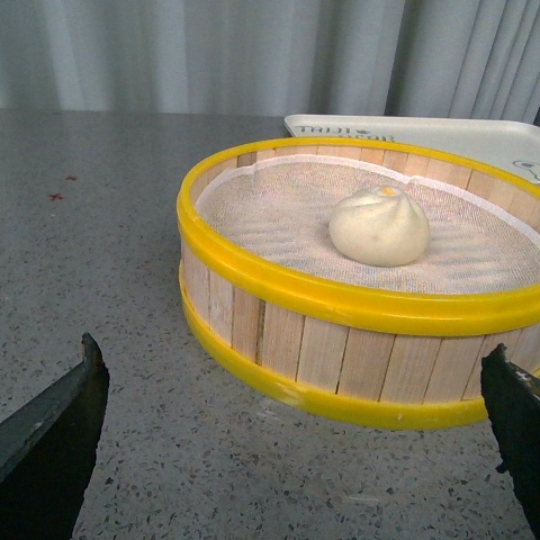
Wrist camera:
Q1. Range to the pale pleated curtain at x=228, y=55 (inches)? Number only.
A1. 27.0

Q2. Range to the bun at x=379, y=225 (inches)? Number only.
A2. 9.8

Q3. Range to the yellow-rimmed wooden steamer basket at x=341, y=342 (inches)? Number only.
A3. 7.0

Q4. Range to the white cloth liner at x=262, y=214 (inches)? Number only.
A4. 12.2

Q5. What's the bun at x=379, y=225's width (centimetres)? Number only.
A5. 5.7

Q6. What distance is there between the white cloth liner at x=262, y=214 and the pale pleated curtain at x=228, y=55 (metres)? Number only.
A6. 0.480

